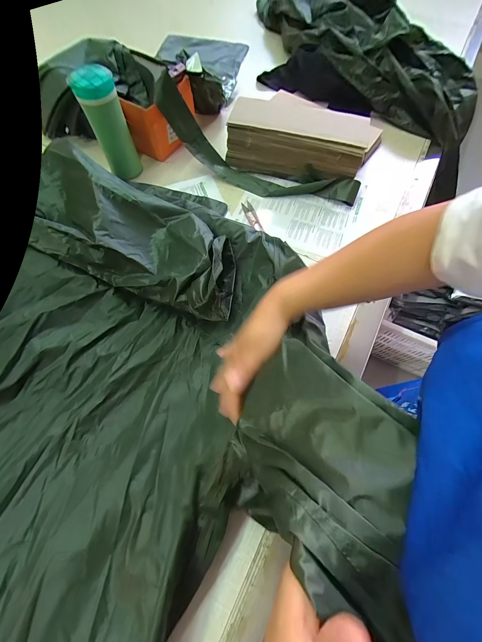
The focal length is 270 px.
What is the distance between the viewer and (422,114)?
2.364 feet

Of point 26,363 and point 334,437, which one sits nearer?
point 334,437

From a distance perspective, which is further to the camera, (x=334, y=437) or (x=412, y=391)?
(x=412, y=391)

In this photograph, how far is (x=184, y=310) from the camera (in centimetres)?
47.5

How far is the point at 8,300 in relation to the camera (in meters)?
0.431

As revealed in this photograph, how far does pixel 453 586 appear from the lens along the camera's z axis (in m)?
0.124

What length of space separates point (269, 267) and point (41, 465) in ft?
1.510

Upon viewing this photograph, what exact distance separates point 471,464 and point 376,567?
0.084 m

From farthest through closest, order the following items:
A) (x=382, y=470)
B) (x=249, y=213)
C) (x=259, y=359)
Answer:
1. (x=249, y=213)
2. (x=259, y=359)
3. (x=382, y=470)

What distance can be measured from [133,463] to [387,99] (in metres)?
1.049

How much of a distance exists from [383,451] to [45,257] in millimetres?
536

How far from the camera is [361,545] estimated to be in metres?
0.166

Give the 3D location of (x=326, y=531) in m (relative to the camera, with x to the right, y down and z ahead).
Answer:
(0.055, 0.135, 0.174)

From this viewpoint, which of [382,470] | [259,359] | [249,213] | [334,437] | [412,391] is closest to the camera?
[382,470]

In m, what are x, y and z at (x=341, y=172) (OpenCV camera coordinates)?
(0.224, -0.332, 0.605)

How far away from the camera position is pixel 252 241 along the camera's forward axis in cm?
49.4

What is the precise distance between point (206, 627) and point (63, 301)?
491 mm

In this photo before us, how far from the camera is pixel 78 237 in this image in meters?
0.437

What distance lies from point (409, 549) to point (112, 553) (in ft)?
1.249

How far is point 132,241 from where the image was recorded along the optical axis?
0.462 meters

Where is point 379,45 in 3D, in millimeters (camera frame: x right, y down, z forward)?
(378, -755, 740)

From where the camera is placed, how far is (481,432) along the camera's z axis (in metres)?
0.146

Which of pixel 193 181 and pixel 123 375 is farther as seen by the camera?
pixel 193 181
